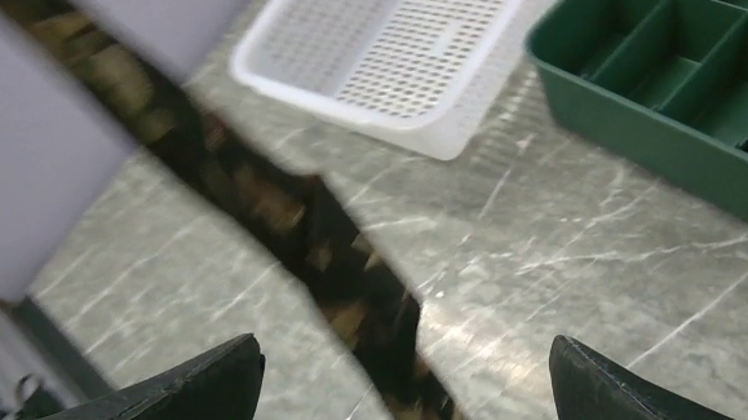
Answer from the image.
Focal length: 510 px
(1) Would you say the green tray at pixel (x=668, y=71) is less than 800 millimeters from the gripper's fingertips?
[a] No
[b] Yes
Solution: [b] Yes
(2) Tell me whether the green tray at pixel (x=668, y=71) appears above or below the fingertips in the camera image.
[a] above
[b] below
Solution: [a] above
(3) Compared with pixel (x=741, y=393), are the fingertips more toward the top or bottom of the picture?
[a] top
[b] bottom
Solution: [a] top
